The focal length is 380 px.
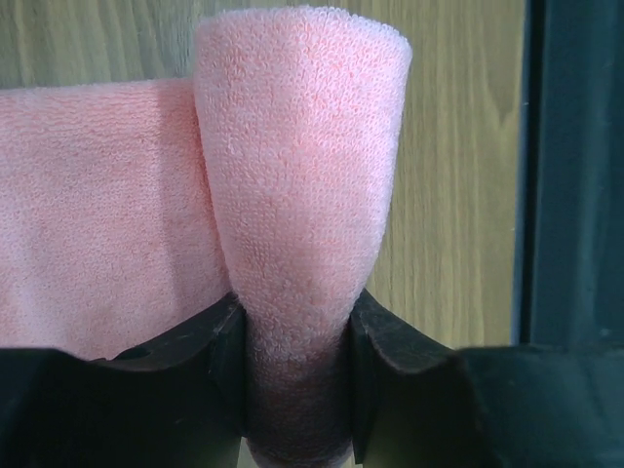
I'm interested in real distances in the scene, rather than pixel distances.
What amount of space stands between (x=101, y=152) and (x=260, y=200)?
54 millimetres

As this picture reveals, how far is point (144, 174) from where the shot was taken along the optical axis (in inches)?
4.77

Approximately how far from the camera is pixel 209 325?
0.307 feet

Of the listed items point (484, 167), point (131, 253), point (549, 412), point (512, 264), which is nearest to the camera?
point (549, 412)

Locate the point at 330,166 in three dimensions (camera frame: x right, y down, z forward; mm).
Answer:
(4, -19, 99)

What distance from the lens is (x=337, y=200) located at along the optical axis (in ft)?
0.33

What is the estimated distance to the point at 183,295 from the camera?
132mm

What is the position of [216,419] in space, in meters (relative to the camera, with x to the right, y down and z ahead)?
(-0.022, 0.040, 0.084)

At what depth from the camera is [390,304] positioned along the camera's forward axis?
187 millimetres

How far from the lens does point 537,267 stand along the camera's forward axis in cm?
23.9

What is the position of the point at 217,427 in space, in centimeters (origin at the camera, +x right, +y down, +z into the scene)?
(-2.2, 4.2, 8.5)

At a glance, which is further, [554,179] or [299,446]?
[554,179]

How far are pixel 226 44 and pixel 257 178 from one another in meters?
0.03

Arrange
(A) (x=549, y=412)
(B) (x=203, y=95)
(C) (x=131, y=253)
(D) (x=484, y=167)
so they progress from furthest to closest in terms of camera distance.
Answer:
(D) (x=484, y=167) → (C) (x=131, y=253) → (B) (x=203, y=95) → (A) (x=549, y=412)

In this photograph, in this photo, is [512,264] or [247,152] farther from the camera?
[512,264]

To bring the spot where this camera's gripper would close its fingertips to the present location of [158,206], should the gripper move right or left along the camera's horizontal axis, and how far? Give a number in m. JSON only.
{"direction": "left", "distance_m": 0.046}

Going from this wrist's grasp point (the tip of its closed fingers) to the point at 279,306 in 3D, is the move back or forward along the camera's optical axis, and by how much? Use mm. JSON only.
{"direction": "back", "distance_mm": 44}

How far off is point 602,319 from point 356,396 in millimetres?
274

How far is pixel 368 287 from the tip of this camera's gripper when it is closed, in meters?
0.04

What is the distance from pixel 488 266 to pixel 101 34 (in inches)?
8.27

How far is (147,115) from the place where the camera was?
116mm

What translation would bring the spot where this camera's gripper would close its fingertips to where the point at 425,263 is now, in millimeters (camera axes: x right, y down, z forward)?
(62, -4, 45)

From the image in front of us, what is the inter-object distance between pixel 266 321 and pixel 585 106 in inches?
9.98

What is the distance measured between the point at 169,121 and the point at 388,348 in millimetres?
94

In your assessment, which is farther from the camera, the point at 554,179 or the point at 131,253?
the point at 554,179

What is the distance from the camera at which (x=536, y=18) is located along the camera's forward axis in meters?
0.21

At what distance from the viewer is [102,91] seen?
11.3 cm
